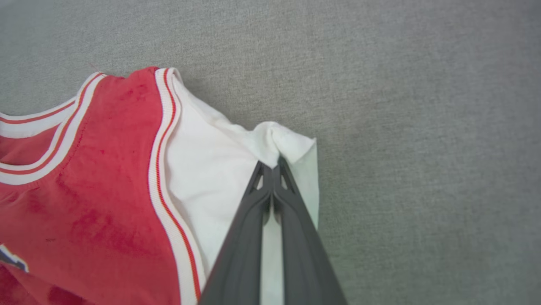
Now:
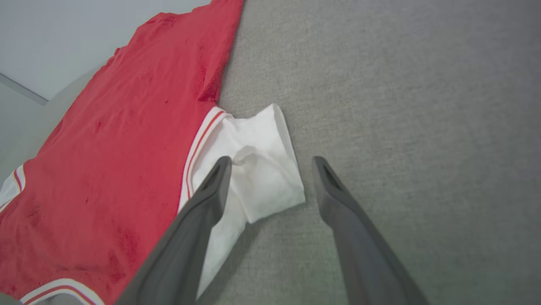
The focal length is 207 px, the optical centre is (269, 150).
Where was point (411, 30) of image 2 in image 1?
[353, 192]
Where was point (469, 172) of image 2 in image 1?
out of view
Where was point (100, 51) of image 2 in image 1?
out of view
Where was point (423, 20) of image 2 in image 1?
[368, 179]
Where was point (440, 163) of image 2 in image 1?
out of view
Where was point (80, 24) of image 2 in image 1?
out of view
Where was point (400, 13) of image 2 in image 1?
[347, 157]
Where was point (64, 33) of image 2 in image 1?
out of view
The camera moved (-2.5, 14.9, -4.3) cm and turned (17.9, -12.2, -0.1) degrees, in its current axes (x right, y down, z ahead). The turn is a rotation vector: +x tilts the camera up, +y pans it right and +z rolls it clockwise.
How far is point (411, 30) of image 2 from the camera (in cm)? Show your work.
Same point in image 1: (353, 192)
Lens distortion: small
Corrected for the turn = (353, 192) rotated by (-17.9, 12.2, 0.1) degrees = (427, 278)
Disparity in y = 278 - 30 = 248 px
Pixels from centre = 278 - 150 = 128 px
Depth = (focal length * move down - pixels from centre * move ahead) / disparity = (207 * 14.9 - 128 * (-4.3)) / 248 = (3084.3 - (-550.4)) / 248 = 3634.7 / 248 = 14.7 cm
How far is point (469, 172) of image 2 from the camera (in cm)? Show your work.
Same point in image 1: out of view, so can't triangulate
Depth by eye ≈ 10.0 cm
